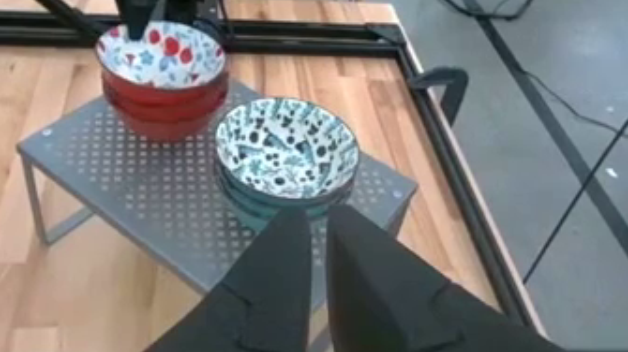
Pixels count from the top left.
If an object at the centre and the red-patterned bowl @ (162, 70) were listed from left to right, would the red-patterned bowl @ (162, 70) be listed before or after the centre object?
A) after B) before
B) before
If the red bowl @ (152, 113) were dragged vertically to the bottom of the photo, would the bottom-left quarter contain it?
A) yes B) no
A) yes
